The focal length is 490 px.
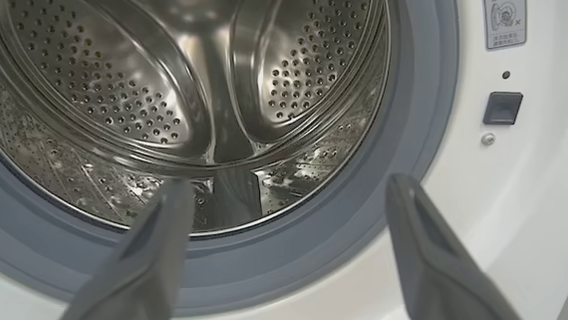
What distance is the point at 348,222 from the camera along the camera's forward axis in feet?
1.103

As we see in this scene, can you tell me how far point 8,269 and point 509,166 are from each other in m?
0.333

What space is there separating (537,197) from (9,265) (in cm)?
34.4

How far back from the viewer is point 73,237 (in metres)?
0.363

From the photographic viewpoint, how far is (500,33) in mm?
276

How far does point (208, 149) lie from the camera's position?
659 millimetres

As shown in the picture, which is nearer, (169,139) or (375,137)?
(375,137)

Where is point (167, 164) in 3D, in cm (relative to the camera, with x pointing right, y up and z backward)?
(-15.0, -0.6, -63.9)

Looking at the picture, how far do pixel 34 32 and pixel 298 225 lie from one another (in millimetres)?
378

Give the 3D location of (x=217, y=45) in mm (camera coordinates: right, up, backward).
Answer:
(-84, 146, -608)

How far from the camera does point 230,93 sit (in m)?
0.633

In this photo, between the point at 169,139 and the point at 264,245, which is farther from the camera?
the point at 169,139

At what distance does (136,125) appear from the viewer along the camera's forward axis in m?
0.631

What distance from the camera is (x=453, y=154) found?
0.318 meters

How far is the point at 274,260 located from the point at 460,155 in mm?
147

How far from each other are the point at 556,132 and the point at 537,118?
14 millimetres

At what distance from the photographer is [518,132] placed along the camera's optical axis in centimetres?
31.3

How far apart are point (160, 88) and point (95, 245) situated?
11.93 inches

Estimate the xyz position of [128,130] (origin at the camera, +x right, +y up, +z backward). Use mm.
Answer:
(-200, 39, -626)

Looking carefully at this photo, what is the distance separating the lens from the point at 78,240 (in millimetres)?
364

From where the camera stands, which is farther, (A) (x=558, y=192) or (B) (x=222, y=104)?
(B) (x=222, y=104)
